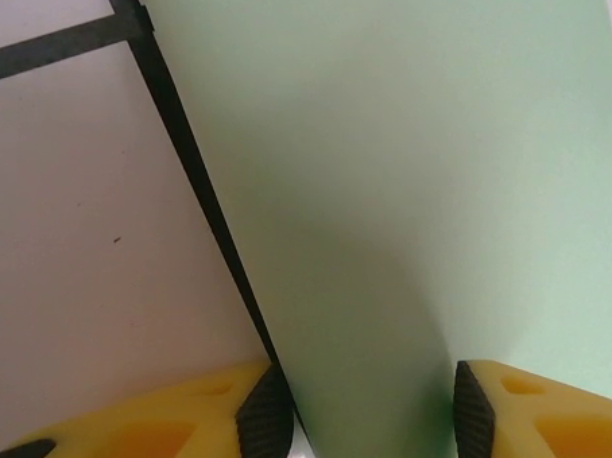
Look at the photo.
what in-plane offset gets the end effector aligned with the pale green paper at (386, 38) in the wrist cam view
A: 0.003 m right / 0.054 m down
B: 0.003 m right / 0.054 m up
B: 0.003 m right / 0.054 m up
how far forward along the tool axis is the pale green paper relative to the finger tips
A: 0.028 m
B: 0.080 m
C: 0.047 m
D: 0.136 m
A: 0.028 m
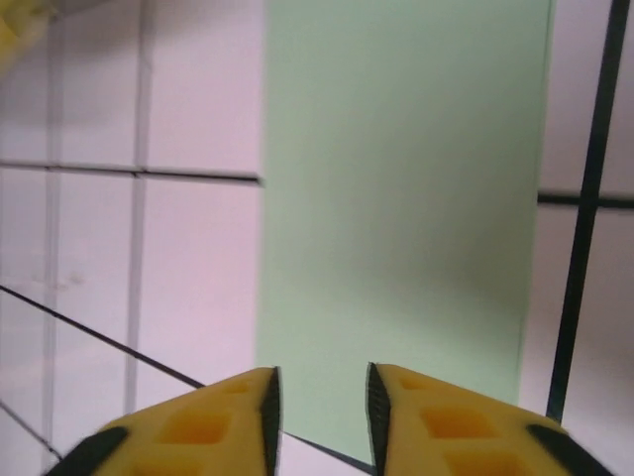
what in-plane offset gets the end effector aligned with the pale green paper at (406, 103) in the wrist cam view
A: 0.027 m right / 0.056 m down
B: 0.027 m left / 0.056 m up
C: 0.027 m right / 0.056 m up
D: 0.027 m left / 0.056 m down
C: 0.027 m right / 0.056 m up
how far forward along the tool axis is the pale green paper relative to the finger tips
A: 0.037 m
B: 0.066 m
B: 0.066 m
